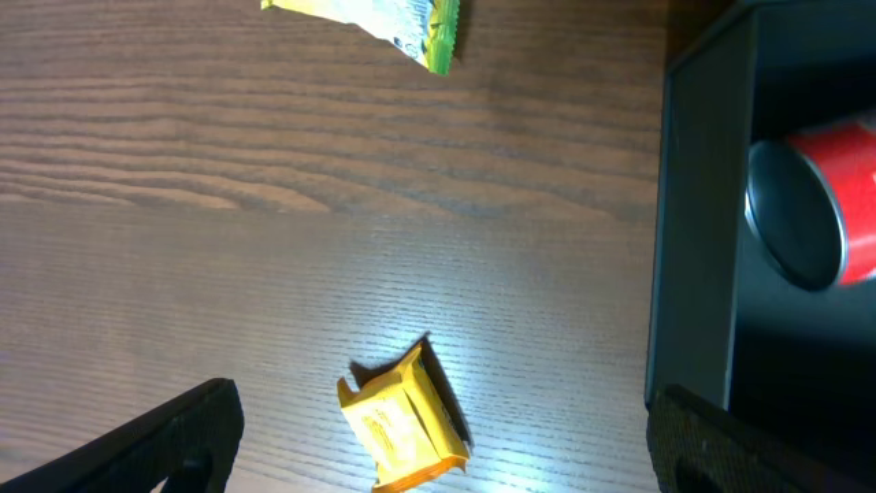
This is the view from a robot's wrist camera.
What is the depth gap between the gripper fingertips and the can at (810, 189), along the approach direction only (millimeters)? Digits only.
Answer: 92
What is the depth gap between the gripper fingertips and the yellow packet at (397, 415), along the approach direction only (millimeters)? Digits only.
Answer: 108
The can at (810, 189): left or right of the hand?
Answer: right
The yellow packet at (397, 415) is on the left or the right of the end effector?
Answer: left
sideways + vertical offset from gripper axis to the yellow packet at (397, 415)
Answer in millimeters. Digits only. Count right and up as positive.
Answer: -24, -119
